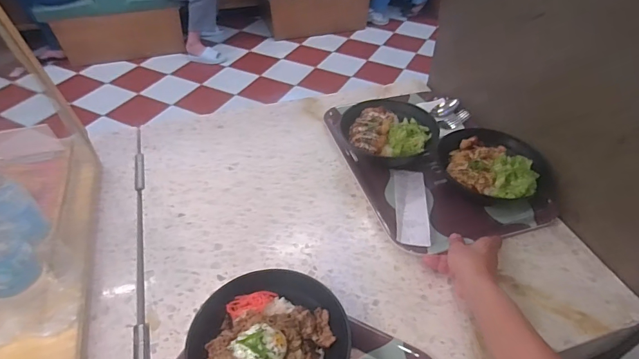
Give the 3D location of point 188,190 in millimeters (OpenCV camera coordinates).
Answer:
(-242, 21, 731)

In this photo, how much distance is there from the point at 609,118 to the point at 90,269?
817mm

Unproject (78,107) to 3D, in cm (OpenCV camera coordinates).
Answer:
(-151.7, -45.0, 252.9)

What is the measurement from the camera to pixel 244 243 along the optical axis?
64.4cm

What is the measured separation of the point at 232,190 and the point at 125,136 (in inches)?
12.02

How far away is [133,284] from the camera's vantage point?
0.585 m

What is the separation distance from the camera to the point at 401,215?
65.9 centimetres

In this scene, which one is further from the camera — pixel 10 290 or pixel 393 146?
pixel 393 146

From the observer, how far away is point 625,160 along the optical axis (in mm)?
575

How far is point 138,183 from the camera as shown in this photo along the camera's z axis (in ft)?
2.445

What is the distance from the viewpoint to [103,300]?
565 mm

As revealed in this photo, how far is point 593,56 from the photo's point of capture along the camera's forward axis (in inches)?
24.01

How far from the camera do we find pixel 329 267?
0.605m

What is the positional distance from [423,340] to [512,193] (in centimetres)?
28.2

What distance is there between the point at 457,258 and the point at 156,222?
48.7 cm

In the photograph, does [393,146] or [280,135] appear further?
[280,135]

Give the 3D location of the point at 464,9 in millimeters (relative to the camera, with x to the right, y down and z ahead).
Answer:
(296, -347, 828)

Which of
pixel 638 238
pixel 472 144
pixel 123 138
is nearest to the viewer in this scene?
pixel 638 238

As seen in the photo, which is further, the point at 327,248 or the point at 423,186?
the point at 423,186

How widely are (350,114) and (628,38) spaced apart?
44.3 centimetres

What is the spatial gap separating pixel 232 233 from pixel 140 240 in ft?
0.488

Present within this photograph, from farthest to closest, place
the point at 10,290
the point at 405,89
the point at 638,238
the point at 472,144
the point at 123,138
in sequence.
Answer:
1. the point at 405,89
2. the point at 123,138
3. the point at 472,144
4. the point at 638,238
5. the point at 10,290

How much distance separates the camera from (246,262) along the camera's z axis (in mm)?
614
